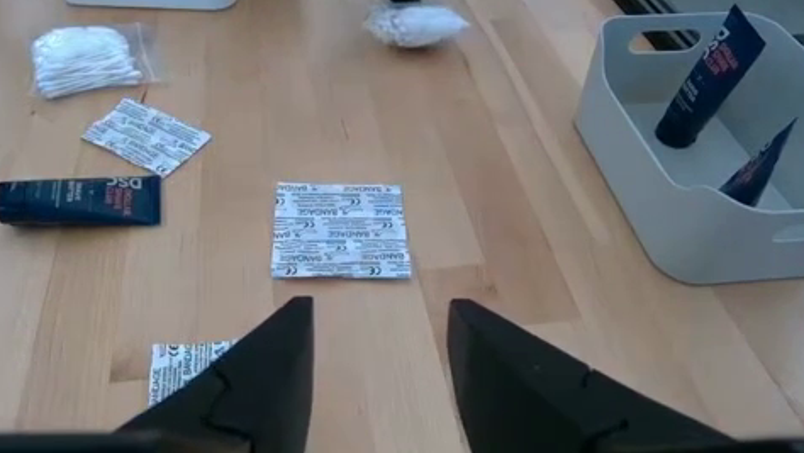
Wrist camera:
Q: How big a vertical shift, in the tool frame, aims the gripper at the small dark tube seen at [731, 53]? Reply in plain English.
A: Approximately 0.039 m up.
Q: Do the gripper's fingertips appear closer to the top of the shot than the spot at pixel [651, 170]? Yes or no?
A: No.
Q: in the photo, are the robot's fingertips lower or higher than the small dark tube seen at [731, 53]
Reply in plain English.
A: In the photo, the robot's fingertips appear lower than the small dark tube seen at [731, 53].
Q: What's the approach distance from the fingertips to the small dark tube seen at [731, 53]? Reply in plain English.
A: 0.292 m from the fingertips.
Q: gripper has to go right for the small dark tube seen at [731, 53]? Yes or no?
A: yes
